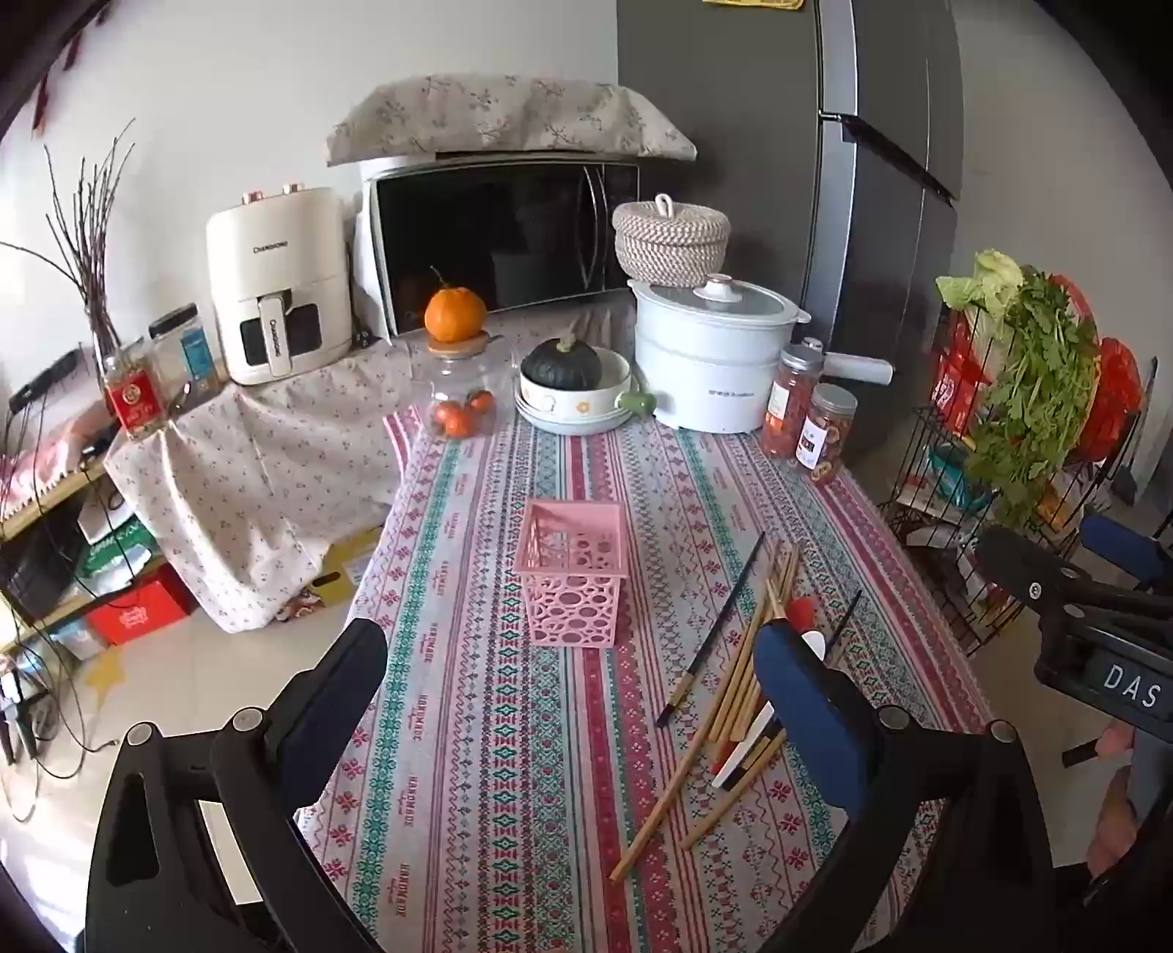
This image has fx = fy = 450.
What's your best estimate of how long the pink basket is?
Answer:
~4.7 in.
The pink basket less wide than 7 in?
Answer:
Yep.
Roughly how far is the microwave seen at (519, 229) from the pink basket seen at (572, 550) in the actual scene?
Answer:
~20.6 in.
